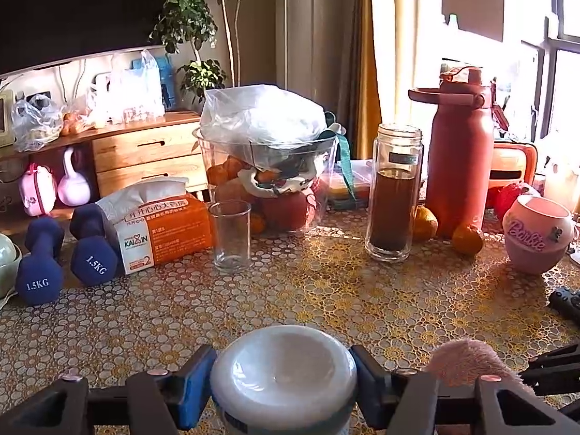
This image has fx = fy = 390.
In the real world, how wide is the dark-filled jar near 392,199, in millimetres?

around 64 millimetres

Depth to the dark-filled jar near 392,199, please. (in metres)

around 0.474 metres

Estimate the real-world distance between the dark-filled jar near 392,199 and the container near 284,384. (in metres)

around 0.398 metres

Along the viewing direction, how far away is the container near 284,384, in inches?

around 4.7 inches

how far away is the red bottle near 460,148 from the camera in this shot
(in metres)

around 0.502 metres

